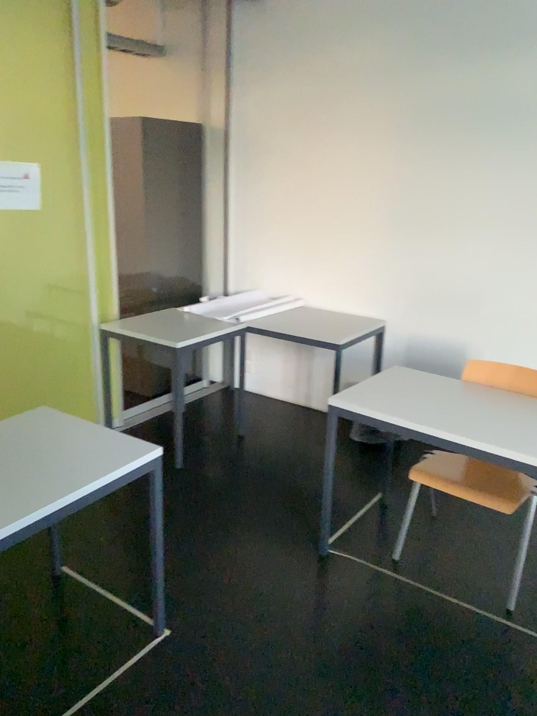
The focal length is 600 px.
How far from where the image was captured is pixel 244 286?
4.34m

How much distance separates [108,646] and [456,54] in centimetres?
320

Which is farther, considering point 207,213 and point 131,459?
point 207,213

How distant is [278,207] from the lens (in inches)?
158

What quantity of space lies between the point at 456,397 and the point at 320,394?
1.76m

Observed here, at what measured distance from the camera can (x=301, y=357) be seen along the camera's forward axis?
166 inches

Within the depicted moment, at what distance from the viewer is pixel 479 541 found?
272 centimetres

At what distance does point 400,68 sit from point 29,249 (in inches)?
88.3

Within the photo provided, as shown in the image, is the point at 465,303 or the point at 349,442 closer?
the point at 465,303

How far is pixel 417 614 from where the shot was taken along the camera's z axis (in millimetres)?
2280

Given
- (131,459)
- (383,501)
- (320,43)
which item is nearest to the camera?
(131,459)

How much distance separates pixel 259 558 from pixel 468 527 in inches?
39.8

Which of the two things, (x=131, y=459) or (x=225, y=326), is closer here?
(x=131, y=459)

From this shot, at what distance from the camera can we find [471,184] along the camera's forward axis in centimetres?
326

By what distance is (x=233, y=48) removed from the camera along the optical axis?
12.9 feet

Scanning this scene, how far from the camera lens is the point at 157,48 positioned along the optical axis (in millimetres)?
4251

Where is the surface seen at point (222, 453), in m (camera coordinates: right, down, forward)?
(-0.27, 0.56, 3.52)

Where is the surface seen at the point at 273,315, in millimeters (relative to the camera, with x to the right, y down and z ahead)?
(28, -264, 3686)

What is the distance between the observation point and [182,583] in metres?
2.41

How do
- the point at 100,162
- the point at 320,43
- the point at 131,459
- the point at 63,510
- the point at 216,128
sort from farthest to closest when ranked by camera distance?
the point at 216,128 > the point at 320,43 > the point at 100,162 > the point at 131,459 > the point at 63,510

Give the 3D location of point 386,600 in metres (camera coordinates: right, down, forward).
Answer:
(0.46, 0.94, 2.35)

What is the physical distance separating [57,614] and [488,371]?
2003 mm

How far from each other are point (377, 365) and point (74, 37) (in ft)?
8.21
